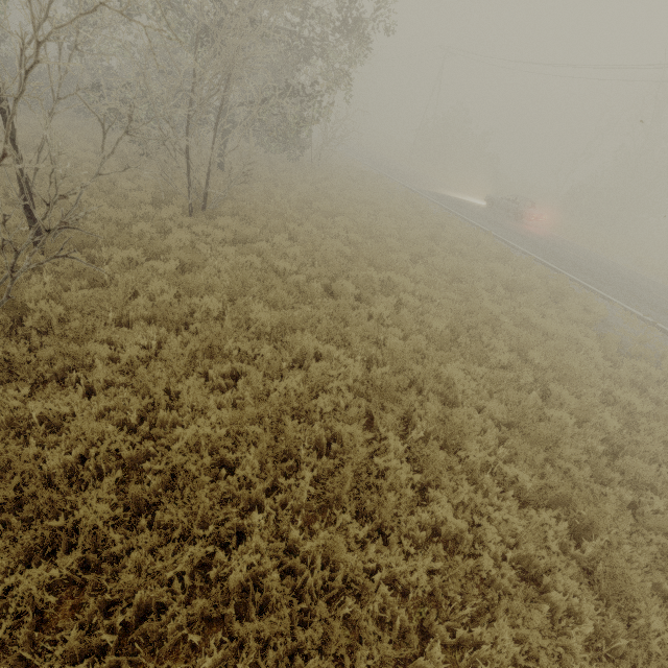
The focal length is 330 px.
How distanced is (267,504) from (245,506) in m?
0.30

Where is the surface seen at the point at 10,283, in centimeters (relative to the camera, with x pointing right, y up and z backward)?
(-448, 70, -463)

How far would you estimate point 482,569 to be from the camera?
402cm

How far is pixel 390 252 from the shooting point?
12.7 metres

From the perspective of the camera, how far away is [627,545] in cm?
455

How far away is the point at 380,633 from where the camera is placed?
3.29 m

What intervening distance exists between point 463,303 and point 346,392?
19.4 feet

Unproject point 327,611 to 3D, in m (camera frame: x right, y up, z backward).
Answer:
(-0.07, -2.72, -3.28)

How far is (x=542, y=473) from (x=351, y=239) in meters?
9.40

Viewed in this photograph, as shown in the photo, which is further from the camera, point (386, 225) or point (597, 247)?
point (597, 247)

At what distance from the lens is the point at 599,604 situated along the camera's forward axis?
4.20m

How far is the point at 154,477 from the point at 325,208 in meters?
13.3

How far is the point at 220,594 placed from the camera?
3447 millimetres

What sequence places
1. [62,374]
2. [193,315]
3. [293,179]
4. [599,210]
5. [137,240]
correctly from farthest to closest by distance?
[599,210] → [293,179] → [137,240] → [193,315] → [62,374]

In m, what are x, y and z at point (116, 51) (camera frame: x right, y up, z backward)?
(-8.64, 11.21, -13.27)

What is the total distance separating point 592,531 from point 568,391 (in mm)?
3029

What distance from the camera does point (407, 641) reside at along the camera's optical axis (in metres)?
3.49

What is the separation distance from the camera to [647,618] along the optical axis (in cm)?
372

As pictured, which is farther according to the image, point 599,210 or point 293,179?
point 599,210

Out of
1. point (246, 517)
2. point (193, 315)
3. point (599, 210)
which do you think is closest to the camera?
point (246, 517)

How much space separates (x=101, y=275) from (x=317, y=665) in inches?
313

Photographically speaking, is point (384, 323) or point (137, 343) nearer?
point (137, 343)
